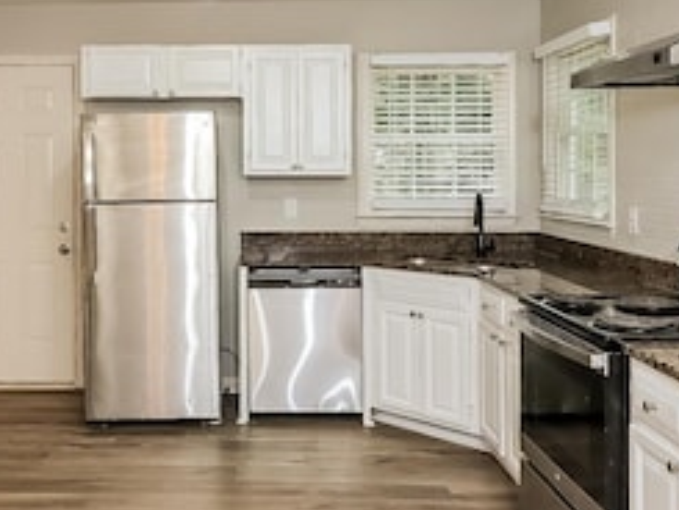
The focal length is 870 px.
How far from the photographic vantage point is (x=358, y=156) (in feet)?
17.4

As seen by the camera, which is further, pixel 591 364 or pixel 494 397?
pixel 494 397

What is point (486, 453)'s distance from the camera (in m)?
4.33

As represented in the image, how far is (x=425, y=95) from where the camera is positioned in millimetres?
5282

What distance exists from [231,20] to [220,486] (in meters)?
2.81

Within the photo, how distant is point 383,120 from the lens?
5281 mm

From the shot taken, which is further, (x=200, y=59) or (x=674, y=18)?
(x=200, y=59)

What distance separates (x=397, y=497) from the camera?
3747 mm

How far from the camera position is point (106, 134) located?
14.9ft

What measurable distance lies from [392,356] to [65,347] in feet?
6.76

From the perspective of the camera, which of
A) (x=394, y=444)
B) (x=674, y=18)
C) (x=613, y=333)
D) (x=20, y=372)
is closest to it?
(x=613, y=333)

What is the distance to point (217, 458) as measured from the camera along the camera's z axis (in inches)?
164

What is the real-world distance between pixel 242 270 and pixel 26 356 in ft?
5.22

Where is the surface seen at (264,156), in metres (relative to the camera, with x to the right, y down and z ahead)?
(-0.45, -0.57, 5.00)

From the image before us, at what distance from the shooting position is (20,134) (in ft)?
17.0

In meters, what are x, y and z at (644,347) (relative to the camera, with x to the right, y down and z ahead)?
(0.81, 0.25, 2.50)

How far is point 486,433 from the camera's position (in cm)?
424

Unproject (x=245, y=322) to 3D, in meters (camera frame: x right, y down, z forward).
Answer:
(-0.53, 0.37, 4.76)

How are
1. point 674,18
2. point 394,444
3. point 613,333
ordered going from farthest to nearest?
point 394,444 > point 674,18 > point 613,333

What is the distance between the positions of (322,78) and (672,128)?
198 cm

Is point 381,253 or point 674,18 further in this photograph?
point 381,253

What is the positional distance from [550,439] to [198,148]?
2.42 m

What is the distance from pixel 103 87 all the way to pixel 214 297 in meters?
1.38
